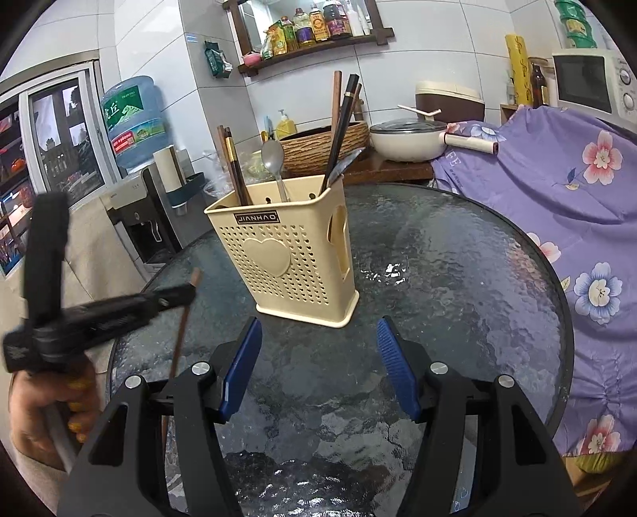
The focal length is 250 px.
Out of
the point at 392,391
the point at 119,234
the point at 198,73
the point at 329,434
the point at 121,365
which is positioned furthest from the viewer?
the point at 119,234

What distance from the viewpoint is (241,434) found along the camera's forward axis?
18.3 cm

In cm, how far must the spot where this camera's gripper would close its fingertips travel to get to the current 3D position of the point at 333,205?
11.7

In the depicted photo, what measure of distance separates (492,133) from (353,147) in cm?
49.7

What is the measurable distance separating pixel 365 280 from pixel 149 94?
1095 mm

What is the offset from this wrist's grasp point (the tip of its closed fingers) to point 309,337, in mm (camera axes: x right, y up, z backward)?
(-11, -57, -146)

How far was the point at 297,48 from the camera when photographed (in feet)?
2.704

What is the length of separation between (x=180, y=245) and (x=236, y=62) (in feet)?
3.216

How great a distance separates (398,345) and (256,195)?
0.821 feet

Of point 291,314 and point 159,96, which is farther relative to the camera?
point 159,96

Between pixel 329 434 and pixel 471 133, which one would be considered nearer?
pixel 329 434

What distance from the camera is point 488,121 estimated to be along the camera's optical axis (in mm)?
862

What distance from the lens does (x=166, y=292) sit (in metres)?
0.176

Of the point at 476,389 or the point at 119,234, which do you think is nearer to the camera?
the point at 476,389

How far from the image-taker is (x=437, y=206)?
0.467m

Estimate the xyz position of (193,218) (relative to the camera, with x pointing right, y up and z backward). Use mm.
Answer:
(-550, 171, -978)

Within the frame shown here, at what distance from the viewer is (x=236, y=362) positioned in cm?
8.3

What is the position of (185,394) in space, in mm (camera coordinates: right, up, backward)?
(-43, -44, -61)

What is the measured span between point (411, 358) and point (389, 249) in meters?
0.313

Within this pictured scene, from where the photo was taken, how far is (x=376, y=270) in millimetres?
347

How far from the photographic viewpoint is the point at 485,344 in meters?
0.200

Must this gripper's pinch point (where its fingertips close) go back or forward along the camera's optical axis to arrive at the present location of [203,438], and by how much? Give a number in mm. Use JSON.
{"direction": "back", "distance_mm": 83}

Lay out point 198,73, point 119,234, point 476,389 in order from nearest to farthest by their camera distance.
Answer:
1. point 476,389
2. point 198,73
3. point 119,234

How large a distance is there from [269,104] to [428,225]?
43.54 inches

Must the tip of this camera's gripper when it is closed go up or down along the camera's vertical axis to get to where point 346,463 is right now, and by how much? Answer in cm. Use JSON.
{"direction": "down", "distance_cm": 13.3}

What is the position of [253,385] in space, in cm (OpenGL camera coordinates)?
(-6.9, -13.9, -23.1)

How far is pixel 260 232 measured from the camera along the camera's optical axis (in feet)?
0.748
